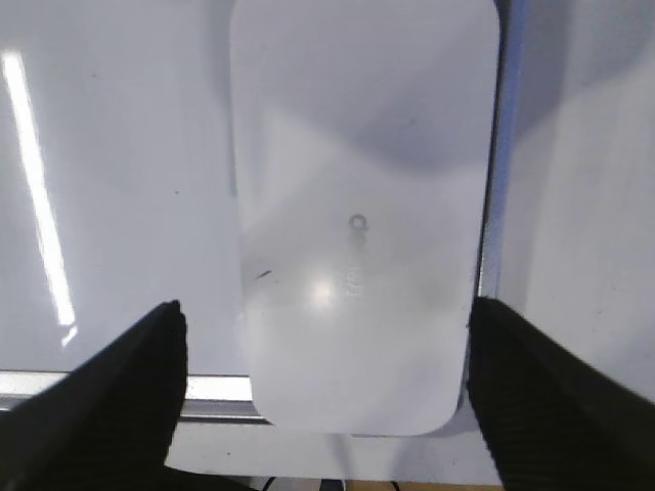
camera-to-point at (638, 248) distance	172 mm.
camera-to-eraser near (360, 204) distance	131 mm.
camera-to-point at (513, 427) distance	92 mm.
camera-to-point at (472, 436) distance	204 mm.
